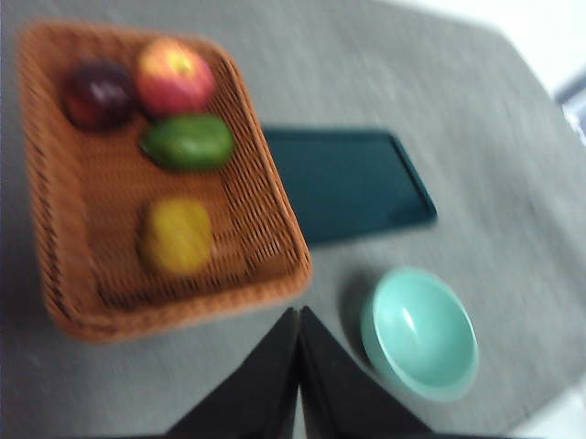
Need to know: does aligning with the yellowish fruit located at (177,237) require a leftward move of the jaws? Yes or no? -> yes
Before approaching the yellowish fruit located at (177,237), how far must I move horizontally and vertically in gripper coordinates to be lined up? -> 0.096 meters to the left / 0.055 meters down
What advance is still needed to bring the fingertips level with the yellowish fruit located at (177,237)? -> approx. 0.193 meters
